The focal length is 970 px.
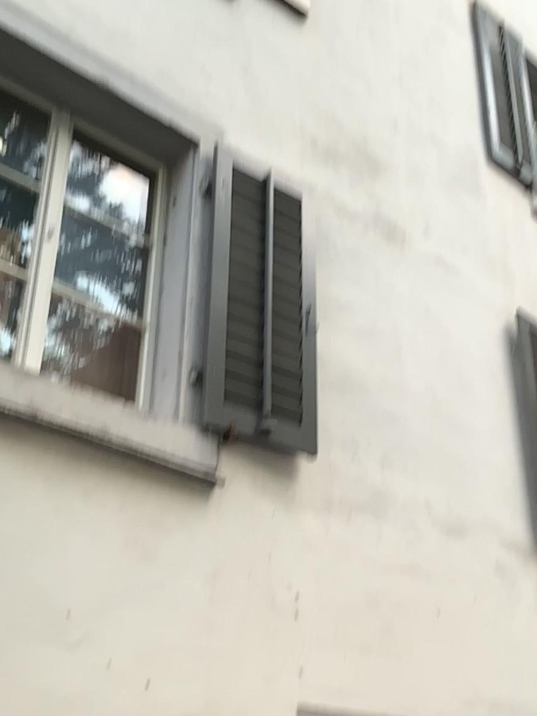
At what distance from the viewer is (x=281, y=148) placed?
475cm

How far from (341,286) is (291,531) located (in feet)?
4.38

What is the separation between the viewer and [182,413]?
146 inches

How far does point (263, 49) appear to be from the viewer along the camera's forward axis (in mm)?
4994

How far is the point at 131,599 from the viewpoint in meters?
3.24

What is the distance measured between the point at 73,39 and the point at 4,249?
3.01ft

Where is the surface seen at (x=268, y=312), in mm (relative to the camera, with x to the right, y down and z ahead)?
(1, -190, 4166)

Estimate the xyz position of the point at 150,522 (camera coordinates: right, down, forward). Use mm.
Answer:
(-414, 576, 3410)

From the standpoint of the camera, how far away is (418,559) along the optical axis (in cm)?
428

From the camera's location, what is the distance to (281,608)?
12.0 feet

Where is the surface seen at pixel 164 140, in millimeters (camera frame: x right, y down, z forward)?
(-455, -951, 4343)

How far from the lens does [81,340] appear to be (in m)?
3.89

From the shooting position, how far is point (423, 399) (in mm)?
4787

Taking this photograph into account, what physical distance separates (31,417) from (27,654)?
2.49ft

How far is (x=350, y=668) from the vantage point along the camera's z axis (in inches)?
149
